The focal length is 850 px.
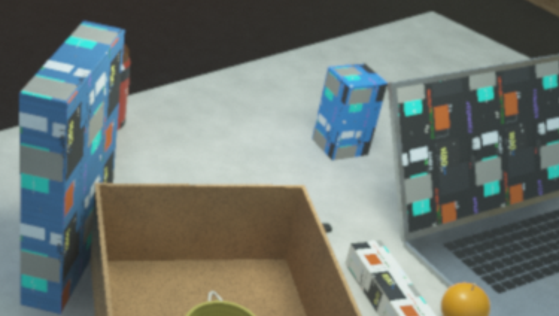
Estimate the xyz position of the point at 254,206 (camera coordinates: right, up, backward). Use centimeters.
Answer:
(-3.2, -6.1, -106.3)

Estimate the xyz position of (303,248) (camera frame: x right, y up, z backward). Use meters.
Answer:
(0.029, -0.112, -1.053)

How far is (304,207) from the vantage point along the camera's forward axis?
1050 mm

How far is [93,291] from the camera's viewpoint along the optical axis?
3.302 feet

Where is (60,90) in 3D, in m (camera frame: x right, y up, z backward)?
(-0.218, 0.068, -0.840)

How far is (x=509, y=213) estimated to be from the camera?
4.251 feet

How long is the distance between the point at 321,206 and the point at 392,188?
13.8 centimetres

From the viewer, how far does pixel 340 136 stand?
134.0 centimetres

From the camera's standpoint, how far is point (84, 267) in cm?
103.3

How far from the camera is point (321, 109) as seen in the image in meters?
1.37

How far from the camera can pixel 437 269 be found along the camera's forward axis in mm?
1148

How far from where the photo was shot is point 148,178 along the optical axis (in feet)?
4.05

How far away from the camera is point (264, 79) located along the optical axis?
5.129 feet
